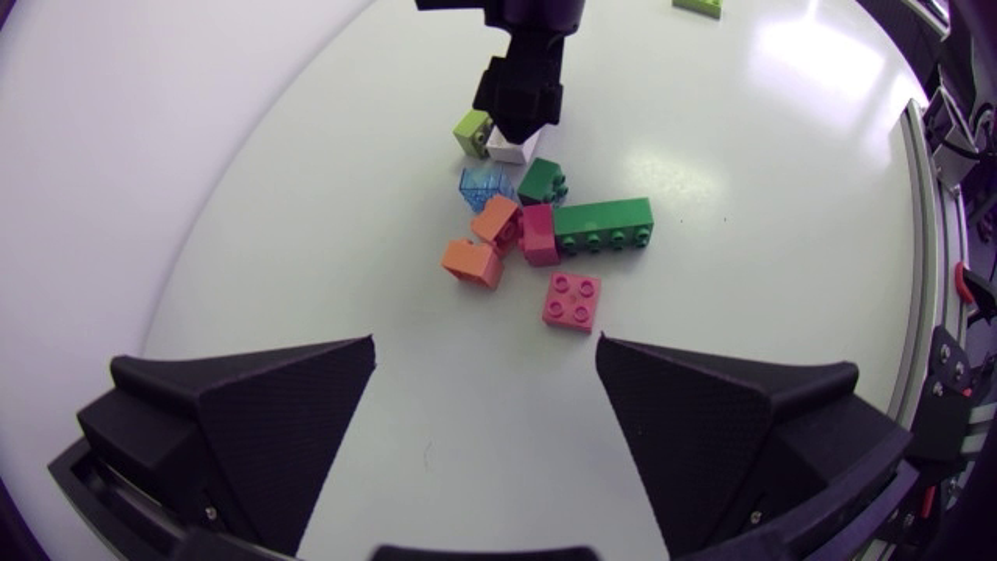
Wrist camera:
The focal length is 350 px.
gripper aperture needed for the pink-red brick? I need it in cm. Number only. 3.2
